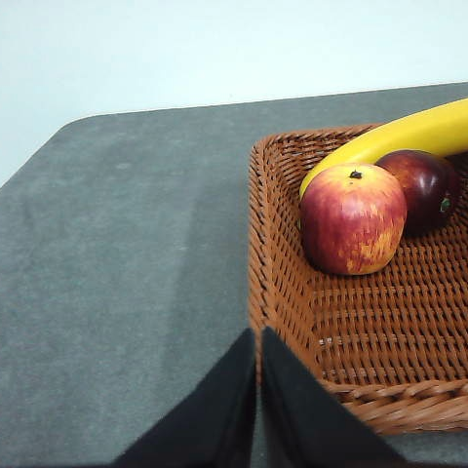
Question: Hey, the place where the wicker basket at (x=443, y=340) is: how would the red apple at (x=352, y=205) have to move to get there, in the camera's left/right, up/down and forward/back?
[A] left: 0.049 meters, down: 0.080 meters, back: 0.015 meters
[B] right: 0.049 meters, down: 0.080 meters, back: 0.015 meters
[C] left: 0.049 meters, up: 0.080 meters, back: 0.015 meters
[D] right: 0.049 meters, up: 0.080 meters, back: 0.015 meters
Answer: B

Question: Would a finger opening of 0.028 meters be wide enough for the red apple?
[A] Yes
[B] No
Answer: B

